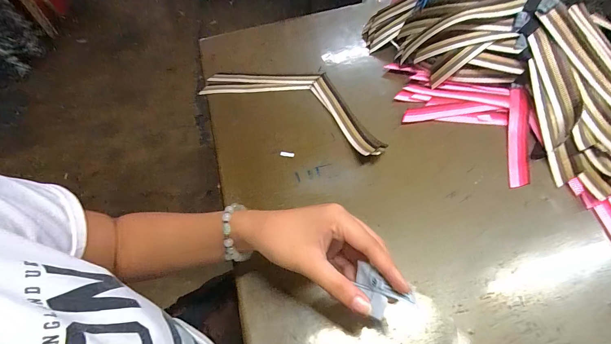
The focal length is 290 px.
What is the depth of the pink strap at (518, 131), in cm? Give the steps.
Endpoints: (517, 87), (518, 187)
True size ~ 13.8 cm
Apparent size = sqrt((518 - 517)**2 + (187 - 87)**2) = 100 px
Distance = focal length * true size / apparent size = 290 * 13.8 / 100 = 40.0 cm
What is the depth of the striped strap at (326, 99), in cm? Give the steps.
Endpoints: (207, 78), (387, 145)
True size ~ 32.3 cm
Apparent size = sqrt((387 - 207)**2 + (145 - 78)**2) = 192 px
Distance = focal length * true size / apparent size = 290 * 32.3 / 192 = 48.8 cm
